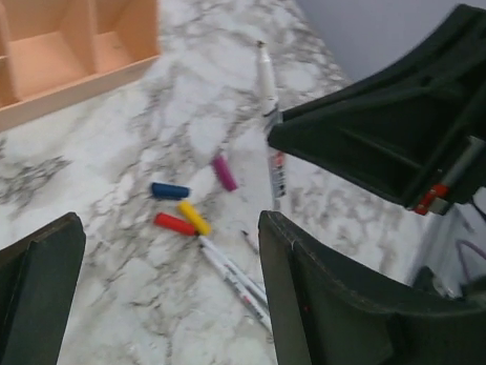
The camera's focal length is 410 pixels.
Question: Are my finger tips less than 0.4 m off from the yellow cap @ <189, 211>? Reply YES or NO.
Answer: YES

